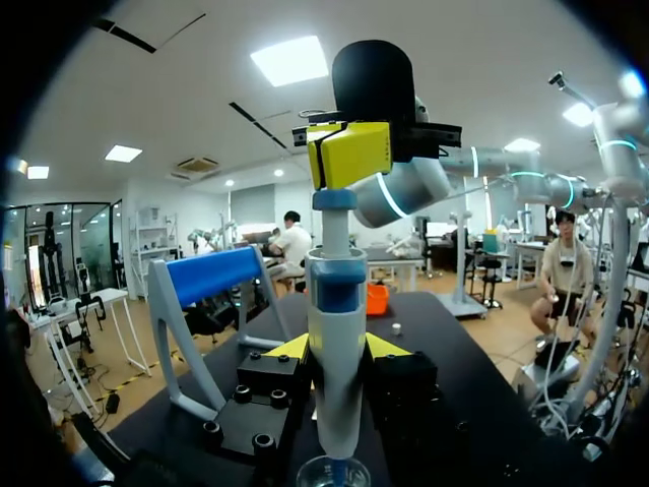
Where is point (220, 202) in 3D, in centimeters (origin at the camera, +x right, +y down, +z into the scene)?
(-323.8, -129.2, 612.2)

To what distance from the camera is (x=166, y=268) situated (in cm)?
23.2

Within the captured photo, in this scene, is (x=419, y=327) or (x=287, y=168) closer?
(x=419, y=327)

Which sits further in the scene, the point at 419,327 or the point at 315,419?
the point at 419,327

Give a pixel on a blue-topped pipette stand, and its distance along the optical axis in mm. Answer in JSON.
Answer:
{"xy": [207, 280], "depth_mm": 311}

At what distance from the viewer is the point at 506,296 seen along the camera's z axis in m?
2.368

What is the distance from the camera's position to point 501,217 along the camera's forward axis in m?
4.454

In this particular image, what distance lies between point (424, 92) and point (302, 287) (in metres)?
2.618

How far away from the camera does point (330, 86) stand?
1.938m

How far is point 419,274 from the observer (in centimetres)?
448.2

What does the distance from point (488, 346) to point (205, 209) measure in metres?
6.592

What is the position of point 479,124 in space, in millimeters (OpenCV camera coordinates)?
(2358, -1893, 2310)

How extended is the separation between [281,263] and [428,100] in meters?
2.910

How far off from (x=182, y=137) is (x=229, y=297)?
2.547 m

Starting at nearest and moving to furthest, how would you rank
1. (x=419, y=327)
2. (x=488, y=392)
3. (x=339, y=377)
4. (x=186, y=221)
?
(x=339, y=377) < (x=488, y=392) < (x=419, y=327) < (x=186, y=221)

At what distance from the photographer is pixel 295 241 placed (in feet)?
9.121

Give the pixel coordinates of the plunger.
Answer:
(334, 200)

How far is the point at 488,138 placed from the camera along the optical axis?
2691 mm

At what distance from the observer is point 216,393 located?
0.729 ft
